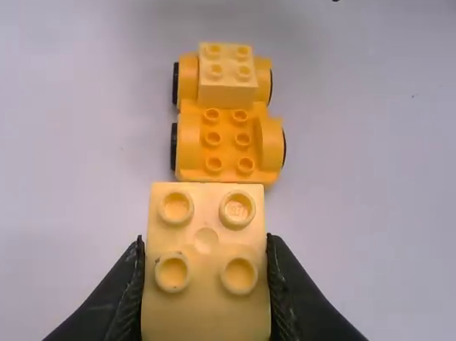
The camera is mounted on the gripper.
Measure the width of the pale yellow block at column 227, row 78 from the image. Give it in cm.
Answer: 3.2 cm
how far away is the pale yellow block at column 227, row 78 from the camera in this shot
Give it in cm.
Answer: 18.2 cm
